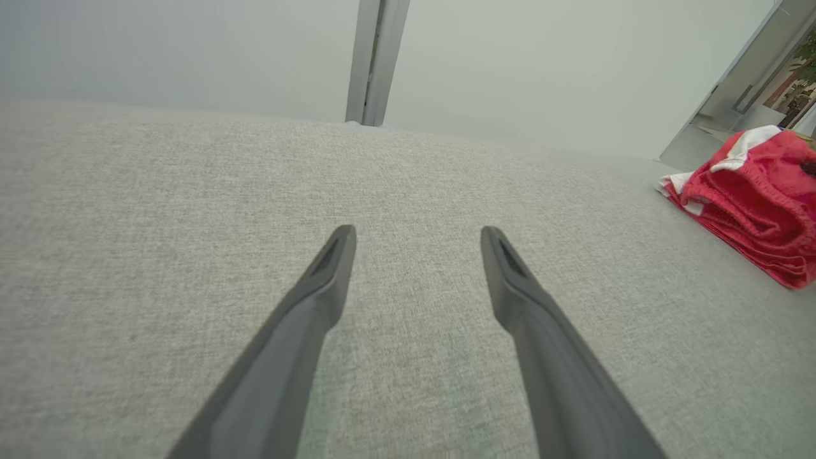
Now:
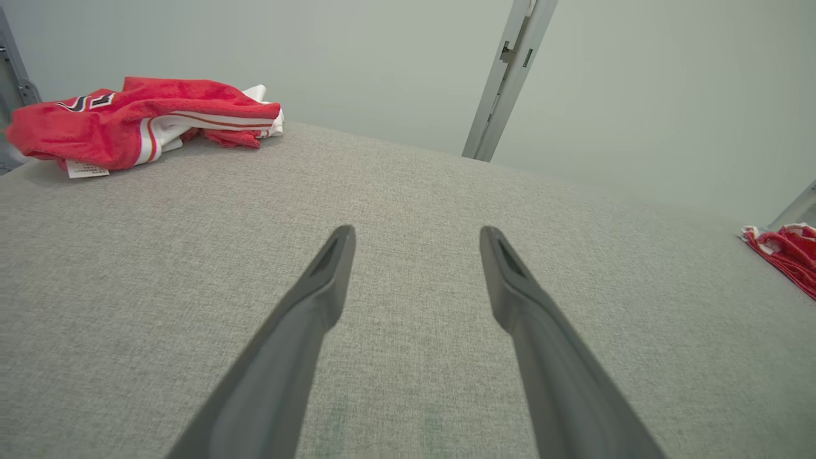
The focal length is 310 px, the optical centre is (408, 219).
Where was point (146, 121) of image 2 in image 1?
out of view
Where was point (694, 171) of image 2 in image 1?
[592, 111]
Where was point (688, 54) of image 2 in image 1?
out of view
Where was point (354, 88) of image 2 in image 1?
[164, 37]
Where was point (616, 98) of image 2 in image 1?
[512, 33]
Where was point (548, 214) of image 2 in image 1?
[451, 202]
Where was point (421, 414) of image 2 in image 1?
out of view
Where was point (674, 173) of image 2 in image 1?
[575, 116]
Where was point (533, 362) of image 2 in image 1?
on the gripper
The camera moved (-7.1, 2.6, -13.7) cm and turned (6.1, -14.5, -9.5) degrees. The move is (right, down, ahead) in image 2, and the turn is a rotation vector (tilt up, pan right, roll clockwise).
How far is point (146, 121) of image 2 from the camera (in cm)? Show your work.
In image 1: out of view, so can't triangulate
Estimated depth: about 26.2 cm
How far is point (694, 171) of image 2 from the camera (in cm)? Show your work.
In image 1: (592, 111)
Lens distortion: too large to triangulate
Estimated depth: about 77.6 cm
